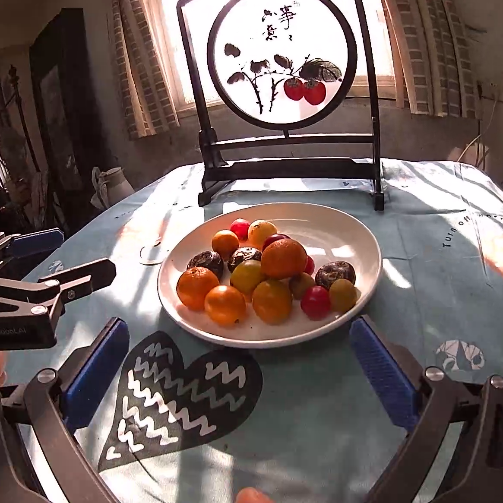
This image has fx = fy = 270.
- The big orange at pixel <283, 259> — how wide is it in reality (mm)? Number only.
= 45
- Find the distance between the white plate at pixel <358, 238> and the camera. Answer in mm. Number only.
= 308
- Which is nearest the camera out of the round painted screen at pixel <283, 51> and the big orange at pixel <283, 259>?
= big orange
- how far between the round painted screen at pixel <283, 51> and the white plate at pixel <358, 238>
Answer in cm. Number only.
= 35.0
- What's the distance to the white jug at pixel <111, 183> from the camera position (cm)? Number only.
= 104.1
